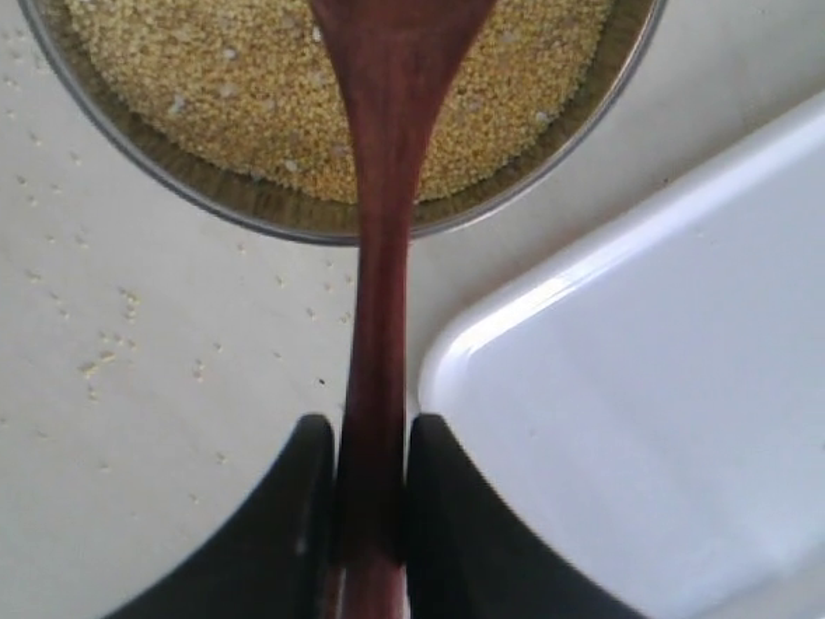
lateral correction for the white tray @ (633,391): right
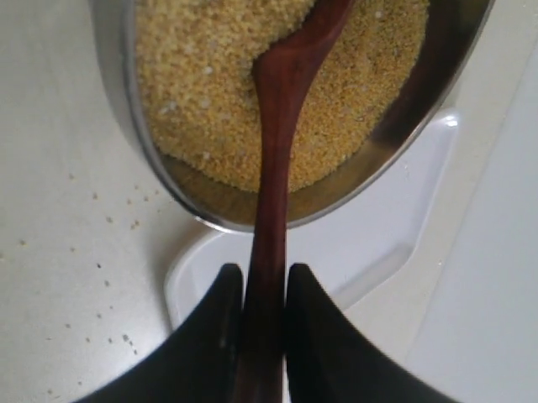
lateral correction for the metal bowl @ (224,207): left
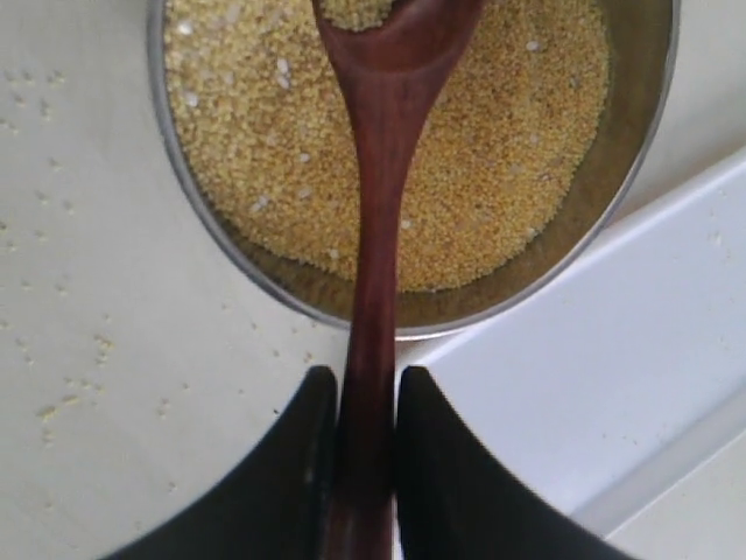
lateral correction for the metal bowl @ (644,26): right
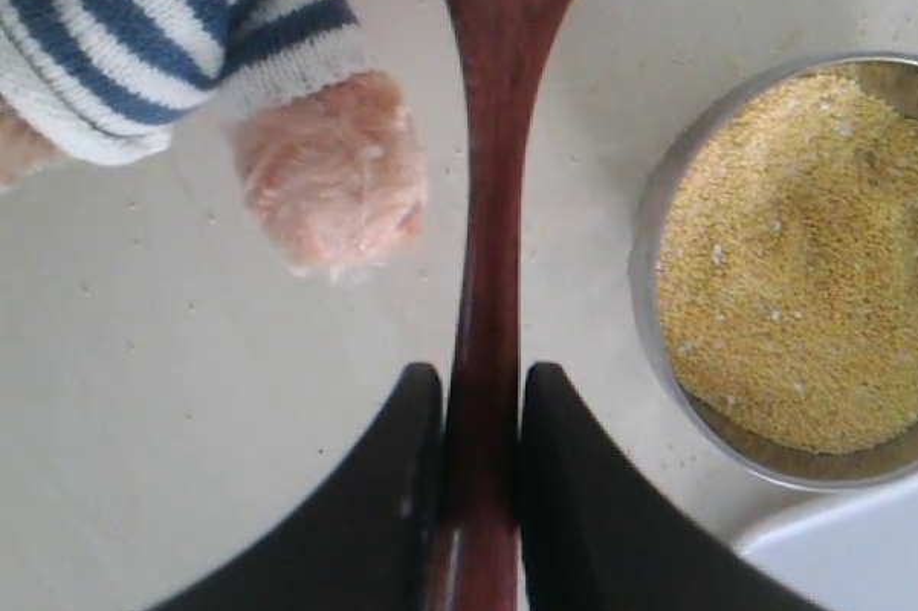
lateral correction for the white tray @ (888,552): right
